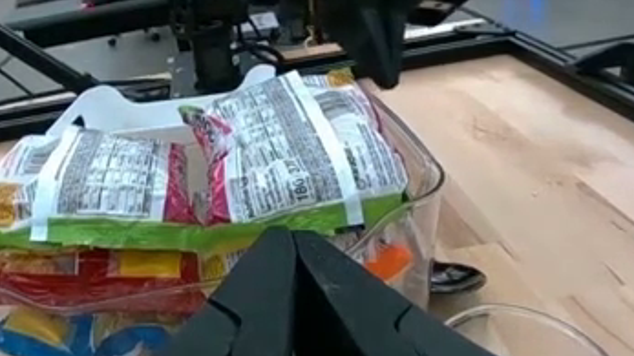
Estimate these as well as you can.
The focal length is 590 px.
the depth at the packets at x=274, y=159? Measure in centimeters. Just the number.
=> 30.0
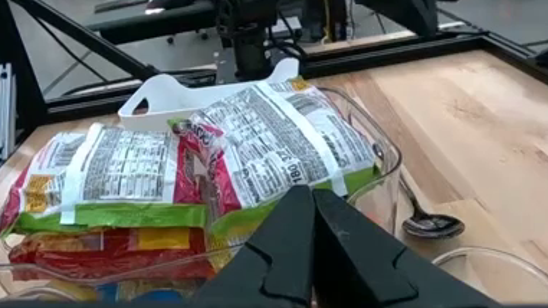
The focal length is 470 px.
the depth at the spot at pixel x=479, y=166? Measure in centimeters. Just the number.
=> 45.4
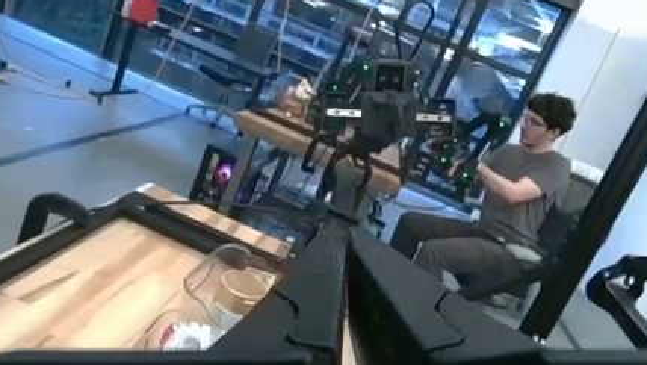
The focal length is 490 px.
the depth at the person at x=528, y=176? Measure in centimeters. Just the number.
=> 236.0
